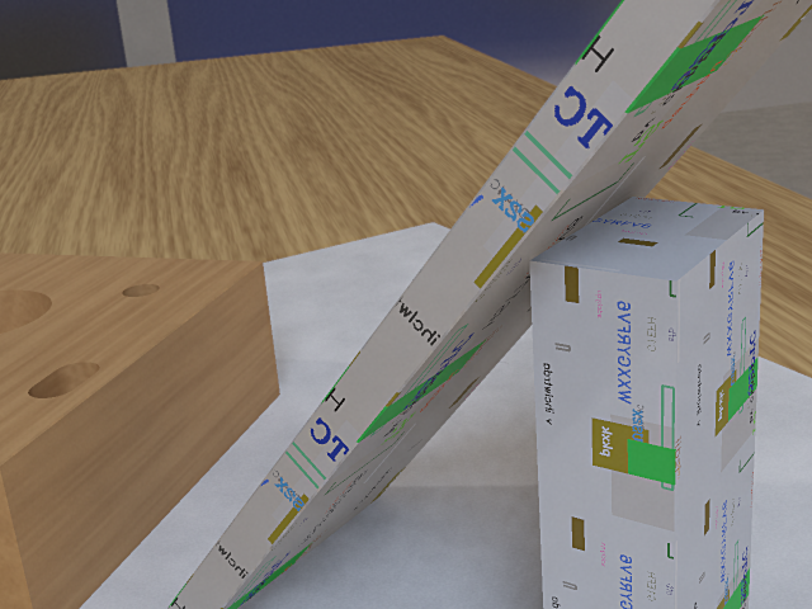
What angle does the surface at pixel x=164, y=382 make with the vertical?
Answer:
0 deg
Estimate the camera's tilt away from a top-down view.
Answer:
69 deg
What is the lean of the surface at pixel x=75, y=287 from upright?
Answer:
90 deg
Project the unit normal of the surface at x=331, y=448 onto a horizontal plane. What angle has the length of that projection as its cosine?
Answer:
0 deg
